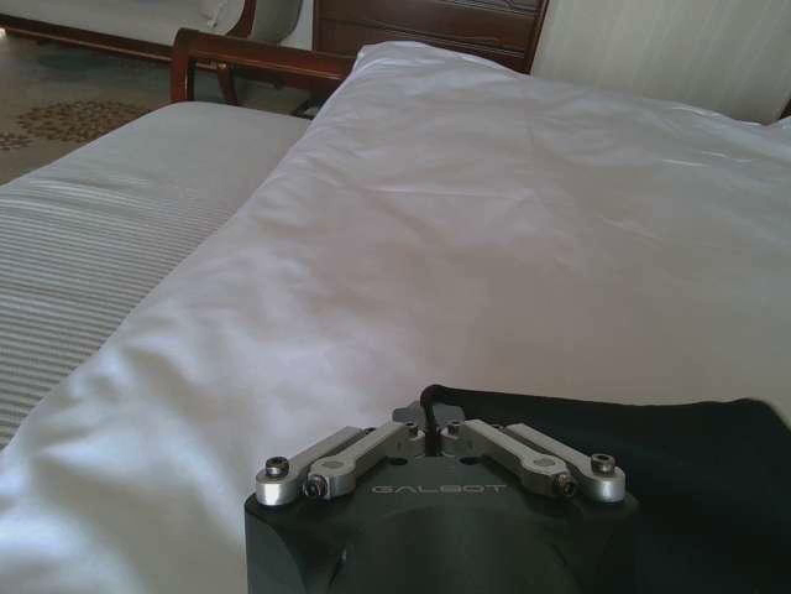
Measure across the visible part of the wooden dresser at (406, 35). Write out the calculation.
Physical span ≈ 110.6 cm
Endpoints: (314, 35), (539, 35)
Span in the image = 539 - 314 = 225 px
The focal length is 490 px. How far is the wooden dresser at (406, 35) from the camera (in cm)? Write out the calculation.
Depth = focal length × physical span / span in the image = 490 × 110.6 / 225 = 240.9 cm
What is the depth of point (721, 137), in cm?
88.6
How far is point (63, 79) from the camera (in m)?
2.506
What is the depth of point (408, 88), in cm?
85.4
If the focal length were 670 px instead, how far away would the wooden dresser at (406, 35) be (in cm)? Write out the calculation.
Depth = focal length × physical span / span in the image = 670 × 110.6 / 225 = 329.3 cm
